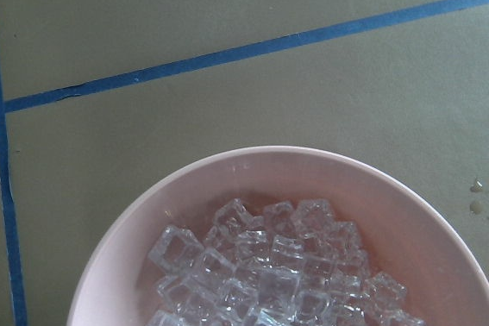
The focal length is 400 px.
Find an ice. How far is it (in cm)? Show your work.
Pixel: (175, 250)
Edge pixels: (159, 238), (193, 262)
Size in the image = sqrt((193 - 159)^2 + (262 - 238)^2) = 42 px
Physical size: about 2.5 cm
Distance from the camera = focal length * physical size / size in the image = 400 * 2.5 / 42 = 23.8 cm
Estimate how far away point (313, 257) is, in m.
0.24
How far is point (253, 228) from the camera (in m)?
0.25
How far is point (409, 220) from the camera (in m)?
0.20
